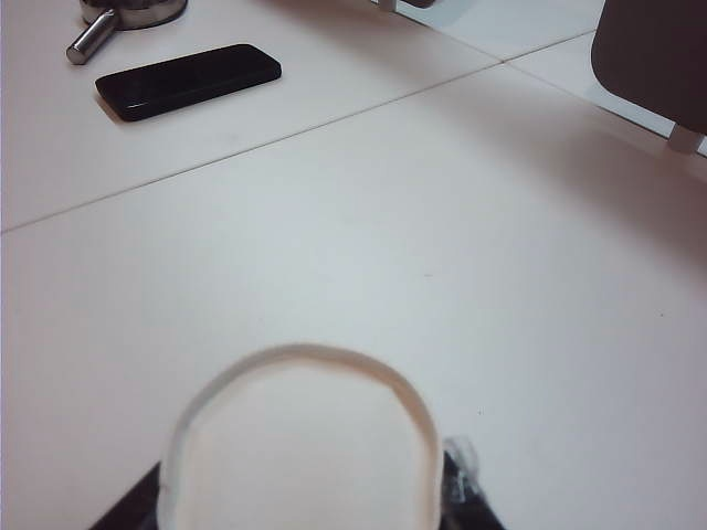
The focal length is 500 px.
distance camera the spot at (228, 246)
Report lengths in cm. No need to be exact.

The distance from the camera to the spot at (228, 246) is 33 centimeters.

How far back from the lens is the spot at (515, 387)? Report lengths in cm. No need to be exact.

The image puts the spot at (515, 387) at a depth of 26 centimeters.

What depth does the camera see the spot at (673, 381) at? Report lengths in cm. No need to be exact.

From the lens, the spot at (673, 381) is about 26 centimeters away.

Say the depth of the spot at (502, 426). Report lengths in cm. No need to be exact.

The depth of the spot at (502, 426) is 24 centimeters.

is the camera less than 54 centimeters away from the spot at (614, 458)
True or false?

True

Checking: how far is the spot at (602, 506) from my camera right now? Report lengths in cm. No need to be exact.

The spot at (602, 506) lies at roughly 22 centimeters from the camera.

